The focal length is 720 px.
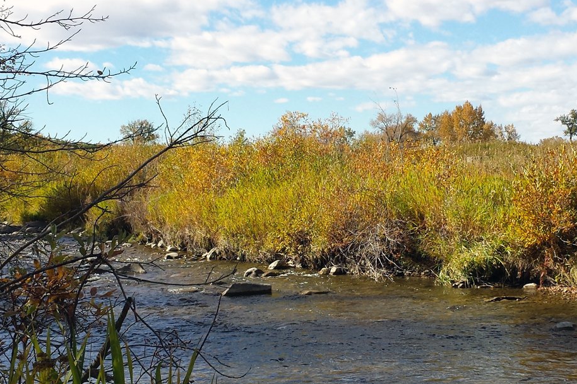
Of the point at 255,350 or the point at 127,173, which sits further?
the point at 127,173

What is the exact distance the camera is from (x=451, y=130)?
5826 cm

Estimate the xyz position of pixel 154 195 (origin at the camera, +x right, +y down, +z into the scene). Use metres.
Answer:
(-3.75, 0.12, 20.70)

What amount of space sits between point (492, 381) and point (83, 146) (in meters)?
4.22

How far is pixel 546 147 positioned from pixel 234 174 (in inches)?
364

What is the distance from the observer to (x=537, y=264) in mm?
11109

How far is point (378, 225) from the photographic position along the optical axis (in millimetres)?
13052

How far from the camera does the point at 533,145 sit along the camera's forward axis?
27.9 meters

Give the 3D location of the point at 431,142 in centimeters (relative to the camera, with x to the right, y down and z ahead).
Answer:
(398, -138, 1994)

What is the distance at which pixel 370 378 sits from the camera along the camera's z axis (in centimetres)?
647

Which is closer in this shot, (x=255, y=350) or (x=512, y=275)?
(x=255, y=350)

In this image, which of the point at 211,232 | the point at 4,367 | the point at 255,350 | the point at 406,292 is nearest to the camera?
the point at 4,367

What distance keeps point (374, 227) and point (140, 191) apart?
8.64 m

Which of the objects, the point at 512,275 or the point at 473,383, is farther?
the point at 512,275

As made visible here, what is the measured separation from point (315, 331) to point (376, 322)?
93 cm

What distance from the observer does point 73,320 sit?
3.43m

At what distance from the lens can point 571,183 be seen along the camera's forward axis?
10815 mm

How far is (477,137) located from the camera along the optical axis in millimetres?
46752

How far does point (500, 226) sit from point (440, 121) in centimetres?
5320

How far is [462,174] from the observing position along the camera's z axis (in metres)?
14.0

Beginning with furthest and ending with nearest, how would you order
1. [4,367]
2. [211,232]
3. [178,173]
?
[178,173] → [211,232] → [4,367]

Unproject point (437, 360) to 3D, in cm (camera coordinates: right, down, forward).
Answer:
(148, 169, 705)

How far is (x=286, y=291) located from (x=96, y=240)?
8.14 metres
